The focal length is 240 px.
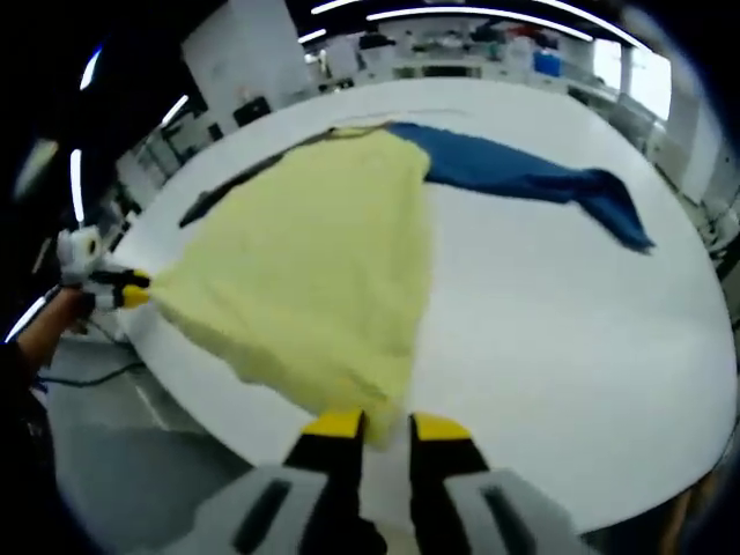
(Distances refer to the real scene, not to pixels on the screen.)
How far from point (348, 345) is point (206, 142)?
5555 mm

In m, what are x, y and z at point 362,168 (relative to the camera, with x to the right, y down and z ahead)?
(-0.022, -0.157, 0.258)

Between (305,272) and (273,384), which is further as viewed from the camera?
(305,272)

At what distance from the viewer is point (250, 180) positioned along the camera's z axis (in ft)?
1.133

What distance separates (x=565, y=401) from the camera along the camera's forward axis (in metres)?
0.096

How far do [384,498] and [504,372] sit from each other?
0.092 metres

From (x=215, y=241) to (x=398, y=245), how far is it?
24.7 centimetres

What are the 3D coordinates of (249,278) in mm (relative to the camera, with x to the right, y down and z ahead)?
(-120, -20, 199)

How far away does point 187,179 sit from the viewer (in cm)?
66.2

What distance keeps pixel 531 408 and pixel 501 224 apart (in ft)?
0.452

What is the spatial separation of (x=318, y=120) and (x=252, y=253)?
0.498 meters

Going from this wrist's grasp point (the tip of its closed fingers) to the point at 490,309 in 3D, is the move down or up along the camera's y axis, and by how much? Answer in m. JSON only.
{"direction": "up", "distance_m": 0.049}

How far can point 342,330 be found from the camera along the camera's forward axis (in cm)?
14.9

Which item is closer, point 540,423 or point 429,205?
point 540,423

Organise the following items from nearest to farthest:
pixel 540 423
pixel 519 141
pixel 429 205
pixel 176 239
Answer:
pixel 540 423, pixel 429 205, pixel 519 141, pixel 176 239

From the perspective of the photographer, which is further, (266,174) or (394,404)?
(266,174)

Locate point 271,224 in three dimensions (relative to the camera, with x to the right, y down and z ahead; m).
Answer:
(-0.120, -0.082, 0.237)

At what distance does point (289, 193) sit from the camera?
267 millimetres

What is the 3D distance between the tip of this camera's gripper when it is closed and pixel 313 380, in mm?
51

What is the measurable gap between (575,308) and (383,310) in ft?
0.421

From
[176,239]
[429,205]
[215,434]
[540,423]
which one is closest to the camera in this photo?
[540,423]

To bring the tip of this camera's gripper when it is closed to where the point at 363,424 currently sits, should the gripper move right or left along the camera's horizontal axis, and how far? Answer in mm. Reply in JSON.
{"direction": "left", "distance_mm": 19}

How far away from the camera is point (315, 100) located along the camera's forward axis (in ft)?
2.629

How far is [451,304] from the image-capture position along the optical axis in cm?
14.4

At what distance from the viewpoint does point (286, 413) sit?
0.421 feet

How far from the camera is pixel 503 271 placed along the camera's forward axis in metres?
0.148

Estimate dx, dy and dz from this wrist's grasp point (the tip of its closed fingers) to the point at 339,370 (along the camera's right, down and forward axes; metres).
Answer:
(-0.034, -0.016, 0.002)
